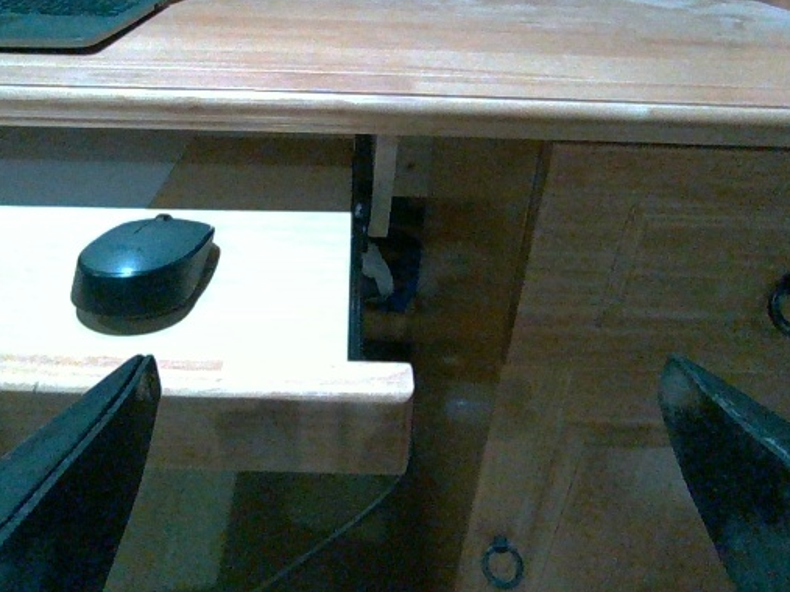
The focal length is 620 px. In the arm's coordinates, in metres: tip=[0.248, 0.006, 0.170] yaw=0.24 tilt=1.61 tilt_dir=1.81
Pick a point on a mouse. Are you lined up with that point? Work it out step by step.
Mouse: pixel (145, 267)
Spot straight below the gripper: (390, 560)
Gap right in the image ≈ -0.104 m
Gap up in the image ≈ 0.176 m
Image right, in the arm's axes = (cos(yaw), sin(yaw)) = (cos(0.24), sin(0.24)) = (0.971, 0.238)
Image up, in the arm's axes = (-sin(yaw), cos(yaw)) = (-0.238, 0.971)
Move = gap right · image right + gap up · image up = -0.104 · (0.971, 0.238) + 0.176 · (-0.238, 0.971) = (-0.143, 0.146) m
New position = tip + move = (0.248, 0.006) + (-0.143, 0.146) = (0.105, 0.152) m
Length of the move = √((-0.143)² + 0.146²) = 0.204 m
Lined up (within 0.02 m)? 0.204 ≥ 0.02, so no
